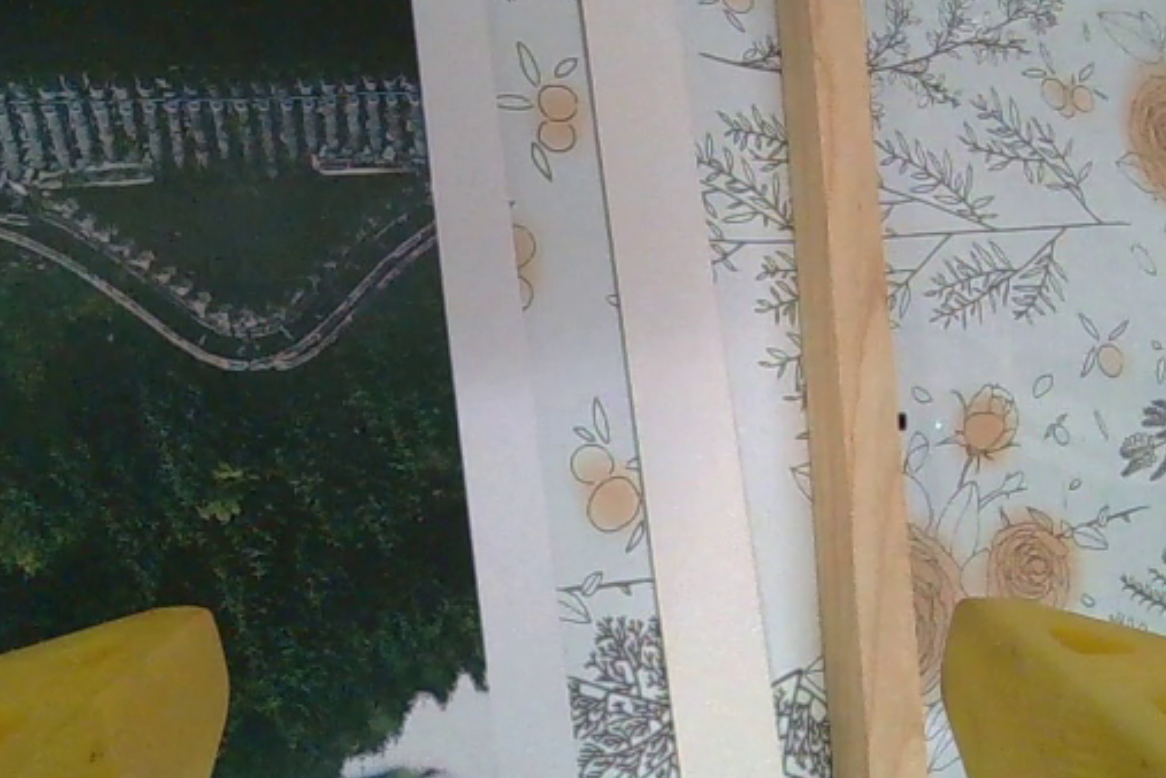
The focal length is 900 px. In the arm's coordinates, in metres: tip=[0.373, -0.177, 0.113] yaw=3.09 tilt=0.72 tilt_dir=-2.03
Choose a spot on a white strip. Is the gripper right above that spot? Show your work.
White strip: at (525, 677)
Where the gripper would land: (432, 575)
Gap right in the image ≈ 0.019 m
Gap up in the image ≈ -0.021 m
Image right, in the arm's axes = (cos(yaw), sin(yaw)) = (cos(3.09), sin(3.09)) = (-0.999, 0.052)
Image up, in the arm's axes = (-sin(yaw), cos(yaw)) = (-0.052, -0.999)
Move = gap right · image right + gap up · image up = 0.019 · (-0.999, 0.052) + (-0.021) · (-0.052, -0.999) = (-0.018, 0.022) m
Target = tip + move = (0.373, -0.177) + (-0.018, 0.022) = (0.355, -0.155) m
Length of the move = √((-0.018)² + 0.022²) = 0.028 m
Lined up (within 0.02 m)? 0.028 ≥ 0.02, so no
